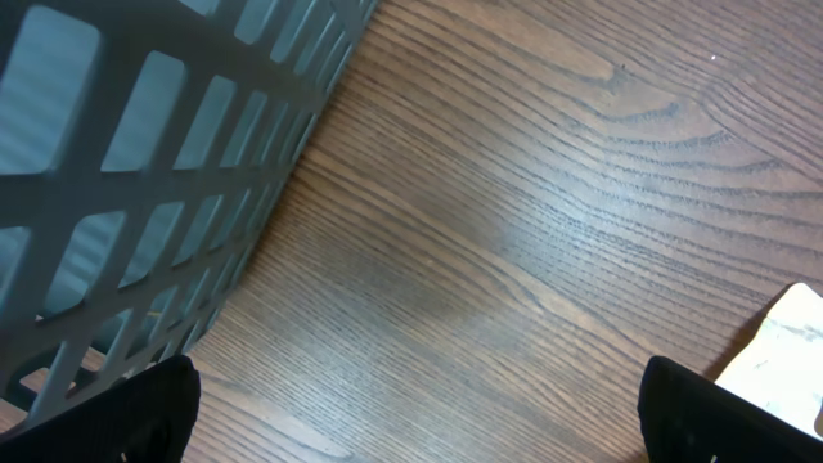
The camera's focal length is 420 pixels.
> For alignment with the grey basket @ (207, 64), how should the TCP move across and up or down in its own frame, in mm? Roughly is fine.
48 left, 65 up
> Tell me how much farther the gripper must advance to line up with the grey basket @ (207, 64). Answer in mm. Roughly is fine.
35
